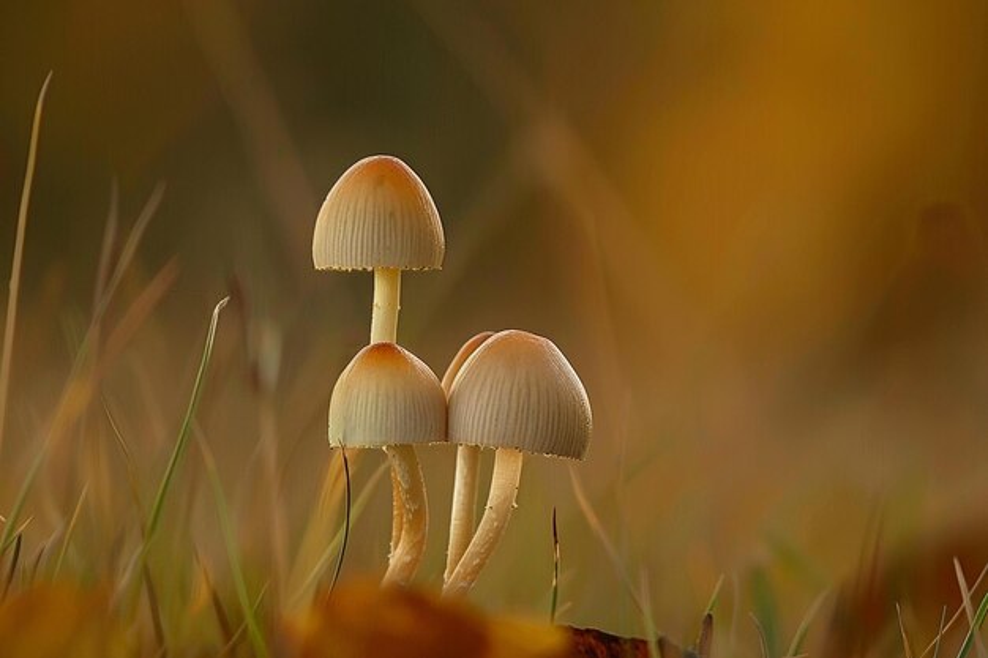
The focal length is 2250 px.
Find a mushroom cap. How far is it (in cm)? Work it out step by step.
Location: (520, 398)
Endpoints: (456, 376), (592, 423)
Size in pixels = sqrt((592 - 456)**2 + (423 - 376)**2) = 144 px
Actual size ~ 1.5 cm
Depth = focal length * actual size / size in pixels = 2250 * 1.5 / 144 = 23.4 cm
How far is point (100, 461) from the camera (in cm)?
24.0
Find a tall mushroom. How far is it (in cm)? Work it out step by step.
Location: (385, 246)
Endpoints: (373, 158), (395, 553)
Size in pixels = sqrt((395 - 373)**2 + (553 - 158)**2) = 396 px
Actual size ~ 4.3 cm
Depth = focal length * actual size / size in pixels = 2250 * 4.3 / 396 = 24.4 cm
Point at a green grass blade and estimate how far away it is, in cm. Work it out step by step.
Location: (182, 429)
Endpoints: (147, 543), (226, 297)
Size in pixels = sqrt((226 - 147)**2 + (543 - 297)**2) = 258 px
Actual size ~ 2.4 cm
Depth = focal length * actual size / size in pixels = 2250 * 2.4 / 258 = 20.9 cm
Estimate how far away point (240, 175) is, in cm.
30.2
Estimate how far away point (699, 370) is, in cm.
30.1
